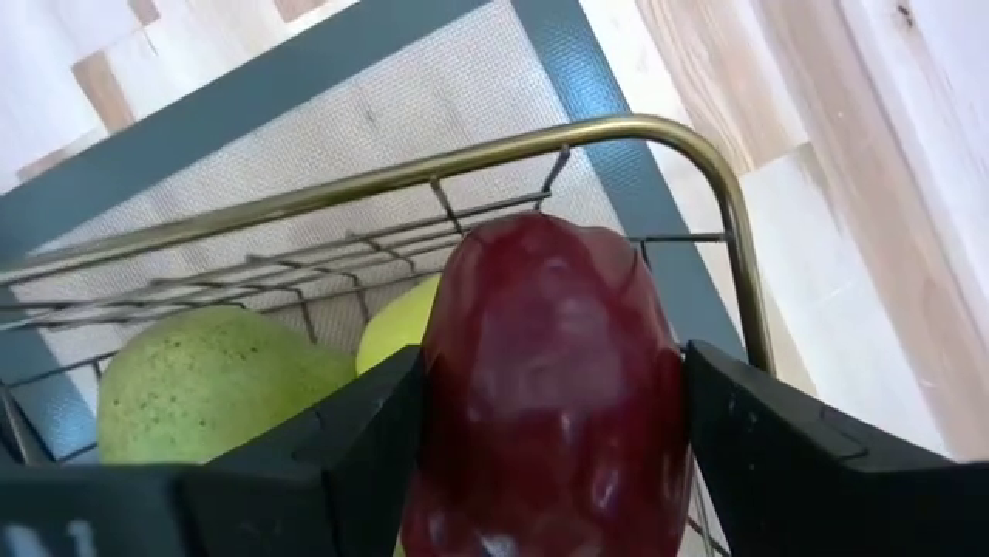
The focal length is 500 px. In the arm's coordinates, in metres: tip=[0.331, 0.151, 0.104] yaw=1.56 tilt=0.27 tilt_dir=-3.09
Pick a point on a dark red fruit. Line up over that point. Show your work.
Dark red fruit: at (541, 404)
Spot straight below the gripper: (548, 367)
Error right in the image: about -0.002 m
Error up in the image: about -0.001 m
Image right, in the arm's axes = (cos(yaw), sin(yaw)) = (cos(1.56), sin(1.56)) = (0.011, 1.000)
Image up, in the arm's axes = (-sin(yaw), cos(yaw)) = (-1.000, 0.011)
Move = error right * image right + error up * image up = -0.002 * (0.011, 1.000) + (-0.001) * (-1.000, 0.011) = (0.001, -0.002) m
New position = tip + move = (0.331, 0.151) + (0.001, -0.002) = (0.332, 0.149) m
Distance to move = sqrt(0.001^2 + (-0.002)^2) = 0.002 m
Lined up before moving (within 0.02 m)? 0.002 < 0.02, so yes
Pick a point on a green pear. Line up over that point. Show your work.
Green pear: at (203, 389)
Spot straight below the gripper: (548, 367)
Error right in the image: about -0.102 m
Error up in the image: about -0.018 m
Image right, in the arm's axes = (cos(yaw), sin(yaw)) = (cos(1.56), sin(1.56)) = (0.011, 1.000)
Image up, in the arm's axes = (-sin(yaw), cos(yaw)) = (-1.000, 0.011)
Move = error right * image right + error up * image up = -0.102 * (0.011, 1.000) + (-0.018) * (-1.000, 0.011) = (0.017, -0.102) m
New position = tip + move = (0.331, 0.151) + (0.017, -0.102) = (0.348, 0.049) m
Distance to move = sqrt(0.017^2 + (-0.102)^2) = 0.103 m
Lined up before moving (within 0.02 m)? 0.103 >= 0.02, so no
